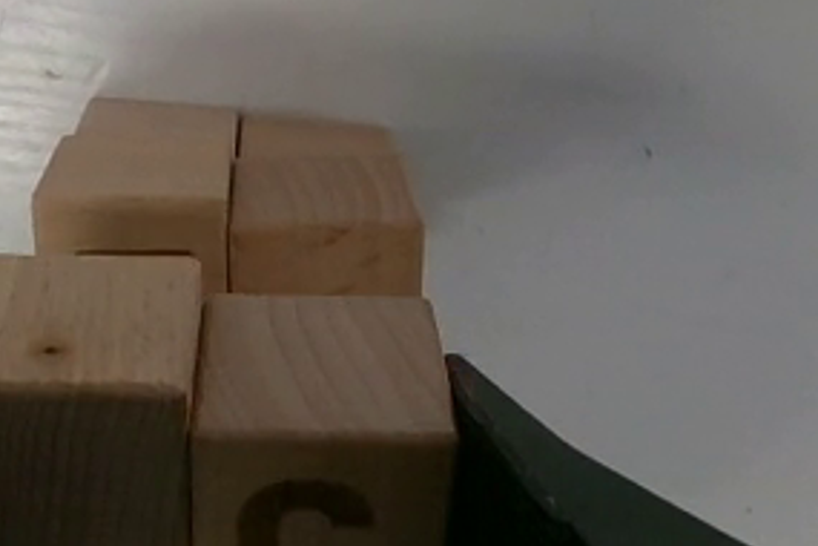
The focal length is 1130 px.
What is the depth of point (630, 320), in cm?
24.2
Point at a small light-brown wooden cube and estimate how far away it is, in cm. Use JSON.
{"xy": [320, 438], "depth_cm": 12.0}
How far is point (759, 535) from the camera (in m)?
0.264
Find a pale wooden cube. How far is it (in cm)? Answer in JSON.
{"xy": [110, 193], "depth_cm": 17.2}
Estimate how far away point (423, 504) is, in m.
0.123
